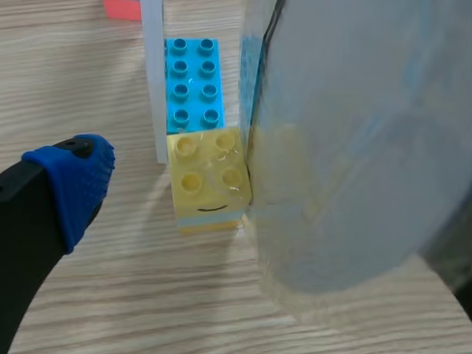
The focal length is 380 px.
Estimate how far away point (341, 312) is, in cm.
19.1
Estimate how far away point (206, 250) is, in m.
0.203
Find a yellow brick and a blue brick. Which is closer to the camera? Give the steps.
Yellow brick: at (211, 188), depth ≈ 15.5 cm
Blue brick: at (191, 59), depth ≈ 19.7 cm
Compare the depths: 15.5 < 19.7
Closer to the camera: yellow brick
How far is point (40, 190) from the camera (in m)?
0.089
